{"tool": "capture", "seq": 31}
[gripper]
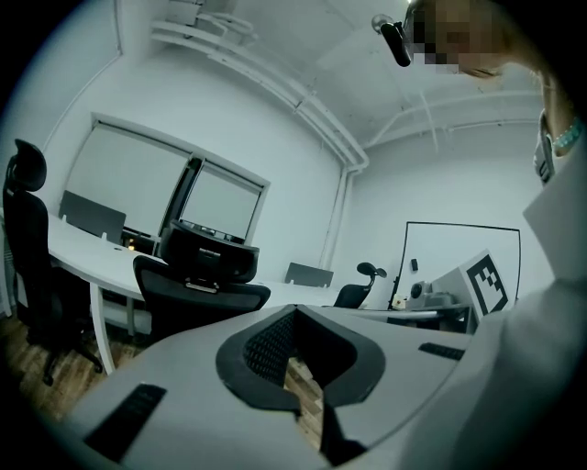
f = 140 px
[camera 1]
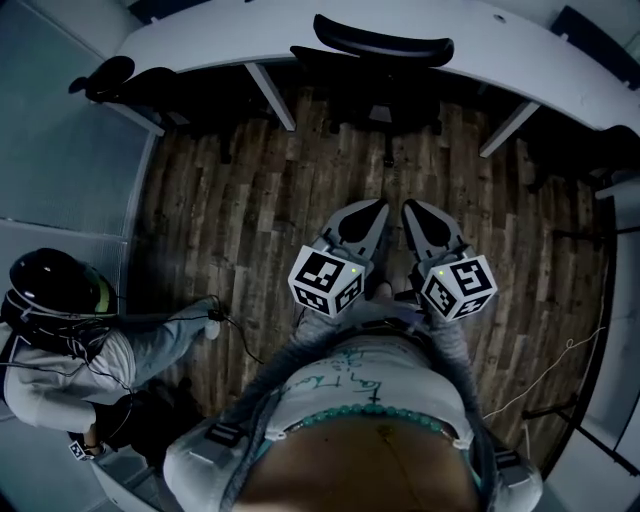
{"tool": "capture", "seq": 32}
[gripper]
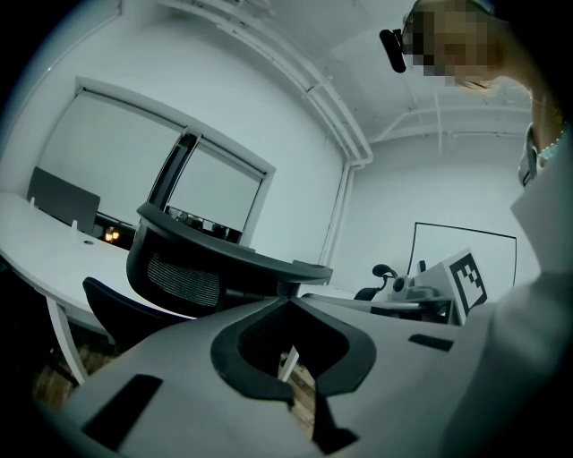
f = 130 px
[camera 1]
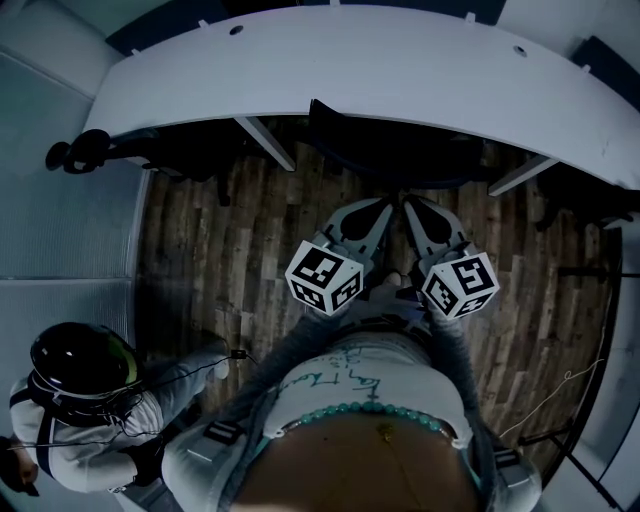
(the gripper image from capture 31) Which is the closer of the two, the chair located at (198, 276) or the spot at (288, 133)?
the chair located at (198, 276)
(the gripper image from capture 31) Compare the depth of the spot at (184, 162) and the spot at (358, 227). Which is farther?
the spot at (358, 227)
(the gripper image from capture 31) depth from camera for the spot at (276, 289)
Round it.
around 1.2 m
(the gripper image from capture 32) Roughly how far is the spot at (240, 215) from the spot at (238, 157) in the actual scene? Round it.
around 0.5 m
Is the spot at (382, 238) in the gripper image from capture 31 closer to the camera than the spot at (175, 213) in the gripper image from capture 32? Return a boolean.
false
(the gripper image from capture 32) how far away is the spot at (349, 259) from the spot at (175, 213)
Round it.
around 2.0 m
